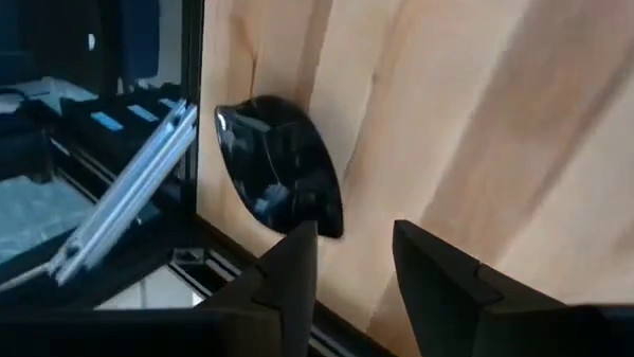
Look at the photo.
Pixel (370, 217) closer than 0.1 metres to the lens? No.
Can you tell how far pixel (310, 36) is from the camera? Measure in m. Approx. 0.20 metres.
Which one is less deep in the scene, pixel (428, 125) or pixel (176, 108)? Pixel (428, 125).
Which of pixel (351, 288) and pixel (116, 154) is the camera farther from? Pixel (116, 154).
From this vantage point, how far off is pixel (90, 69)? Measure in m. Approx. 0.76 metres.
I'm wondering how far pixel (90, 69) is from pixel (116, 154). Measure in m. Approx. 0.54 metres.
